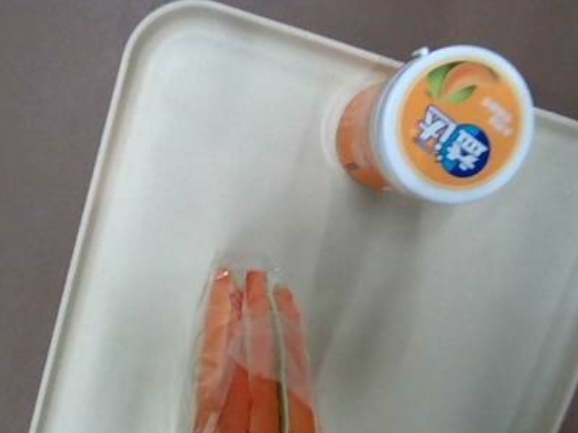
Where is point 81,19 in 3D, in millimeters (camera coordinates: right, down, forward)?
(-97, -92, 256)

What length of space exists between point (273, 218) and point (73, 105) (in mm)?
110

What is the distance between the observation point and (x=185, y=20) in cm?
25.9

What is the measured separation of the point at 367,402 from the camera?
291mm

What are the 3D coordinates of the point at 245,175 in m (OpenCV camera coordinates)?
(-0.021, -0.020, 0.271)

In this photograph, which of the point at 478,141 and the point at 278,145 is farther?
the point at 278,145

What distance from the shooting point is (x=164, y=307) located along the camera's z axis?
272 millimetres

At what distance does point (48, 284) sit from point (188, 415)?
4.10 inches

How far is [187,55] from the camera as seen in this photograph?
26.2 centimetres

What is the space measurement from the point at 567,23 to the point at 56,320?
28.8 centimetres

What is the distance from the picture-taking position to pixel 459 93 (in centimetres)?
19.6

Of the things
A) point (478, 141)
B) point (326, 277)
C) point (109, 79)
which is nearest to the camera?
point (478, 141)

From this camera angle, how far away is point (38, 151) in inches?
10.17

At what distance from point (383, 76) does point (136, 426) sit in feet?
0.706

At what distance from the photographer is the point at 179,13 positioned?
256 mm

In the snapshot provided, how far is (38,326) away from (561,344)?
273 millimetres

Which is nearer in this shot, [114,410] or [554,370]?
[114,410]

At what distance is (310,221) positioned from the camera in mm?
278

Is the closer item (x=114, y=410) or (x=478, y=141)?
(x=478, y=141)

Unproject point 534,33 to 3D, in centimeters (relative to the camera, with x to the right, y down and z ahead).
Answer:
(11.8, -8.8, 28.6)

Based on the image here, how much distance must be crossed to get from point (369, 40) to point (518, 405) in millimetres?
207

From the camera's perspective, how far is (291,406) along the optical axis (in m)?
0.194

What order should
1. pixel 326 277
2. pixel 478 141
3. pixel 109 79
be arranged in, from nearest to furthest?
1. pixel 478 141
2. pixel 109 79
3. pixel 326 277
